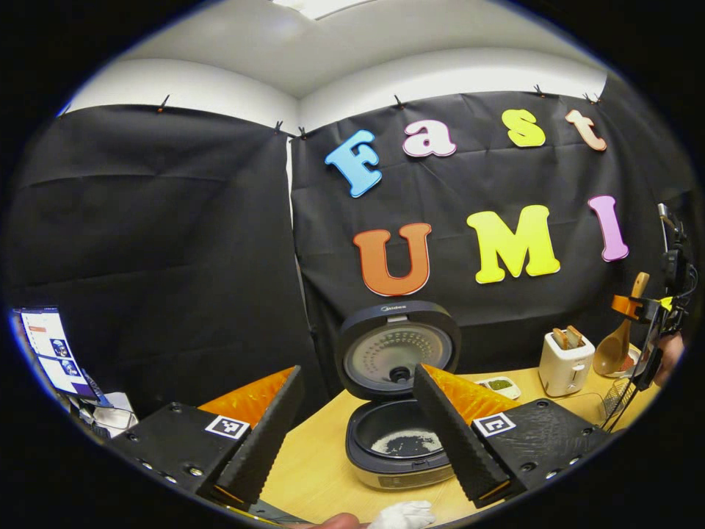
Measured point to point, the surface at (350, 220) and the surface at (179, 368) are 92.1 centimetres apart.
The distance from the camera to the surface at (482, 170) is 72.6 centimetres.
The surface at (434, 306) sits 33.6 centimetres from the camera.
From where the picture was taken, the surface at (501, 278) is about 68.3 centimetres away.
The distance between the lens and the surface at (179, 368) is 54.2 centimetres.
